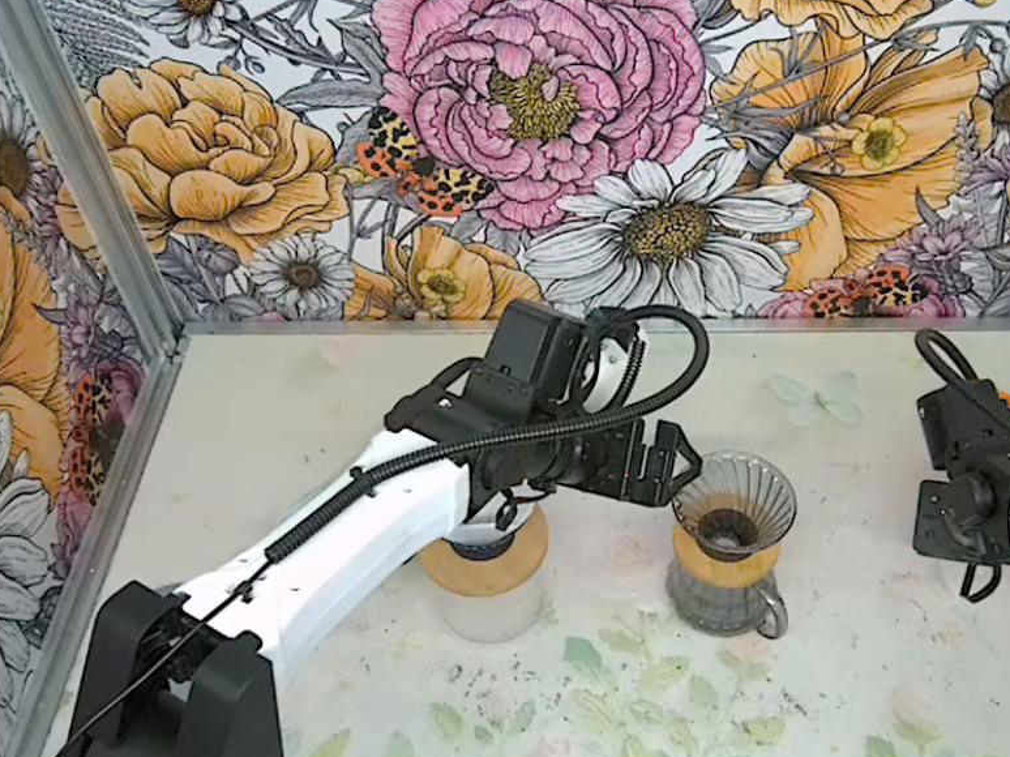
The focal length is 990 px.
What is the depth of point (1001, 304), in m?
1.274
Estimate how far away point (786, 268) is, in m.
1.213
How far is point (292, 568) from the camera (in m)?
0.515
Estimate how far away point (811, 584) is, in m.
1.012
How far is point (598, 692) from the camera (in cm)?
93.2
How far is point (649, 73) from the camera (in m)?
1.017
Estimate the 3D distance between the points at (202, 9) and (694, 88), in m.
0.492
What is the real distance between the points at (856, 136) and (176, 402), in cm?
83.2
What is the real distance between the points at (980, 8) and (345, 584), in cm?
82.8
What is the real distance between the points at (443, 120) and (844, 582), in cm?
64.3
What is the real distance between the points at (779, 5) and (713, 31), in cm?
6.8
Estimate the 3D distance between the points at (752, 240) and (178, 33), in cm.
65.5
